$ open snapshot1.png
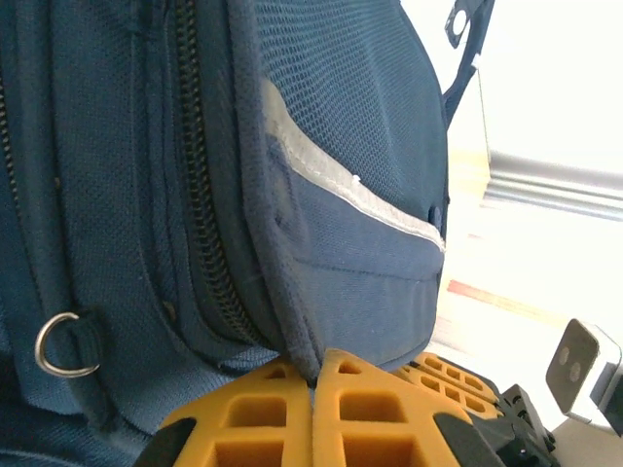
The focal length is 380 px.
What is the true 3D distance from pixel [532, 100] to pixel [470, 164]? Approx. 0.161 m
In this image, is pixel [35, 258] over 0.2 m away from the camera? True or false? False
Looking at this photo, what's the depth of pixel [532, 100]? Approx. 0.664 m
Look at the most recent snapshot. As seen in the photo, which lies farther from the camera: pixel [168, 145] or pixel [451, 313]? Pixel [451, 313]
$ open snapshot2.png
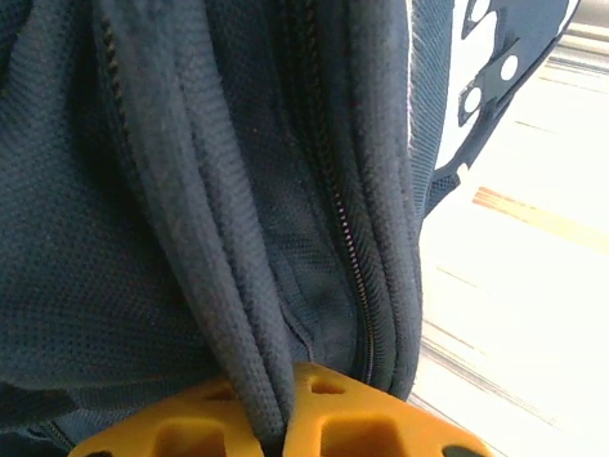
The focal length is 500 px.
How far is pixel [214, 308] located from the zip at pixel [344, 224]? Approx. 0.026 m
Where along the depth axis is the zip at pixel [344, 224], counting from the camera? Approx. 0.078 m
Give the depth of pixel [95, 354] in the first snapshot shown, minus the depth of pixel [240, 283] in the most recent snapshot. 0.024 m
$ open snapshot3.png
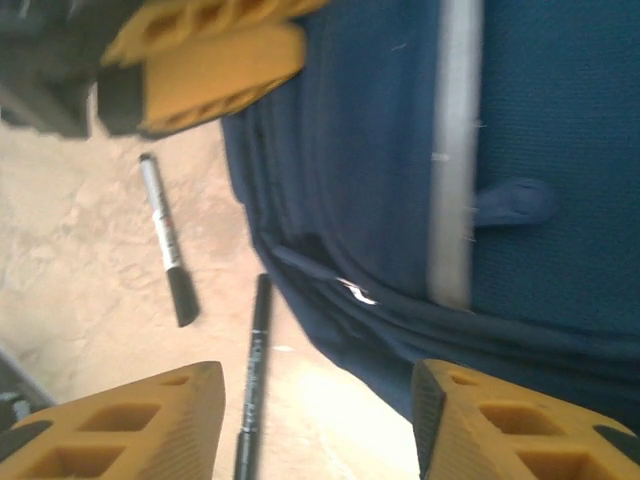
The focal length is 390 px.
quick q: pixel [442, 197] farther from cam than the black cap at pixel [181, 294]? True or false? False
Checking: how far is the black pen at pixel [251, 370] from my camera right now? Approx. 0.241 m
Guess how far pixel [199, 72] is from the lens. Approx. 0.141 m
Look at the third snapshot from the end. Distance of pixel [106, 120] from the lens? Approx. 0.077 m
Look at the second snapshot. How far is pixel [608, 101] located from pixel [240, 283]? Approx. 0.778 m
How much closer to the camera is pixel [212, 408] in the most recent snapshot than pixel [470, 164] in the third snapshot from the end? 0.575 m
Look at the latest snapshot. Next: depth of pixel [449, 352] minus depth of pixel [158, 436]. Approx. 0.062 m
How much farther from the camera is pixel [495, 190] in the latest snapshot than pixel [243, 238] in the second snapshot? 0.055 m
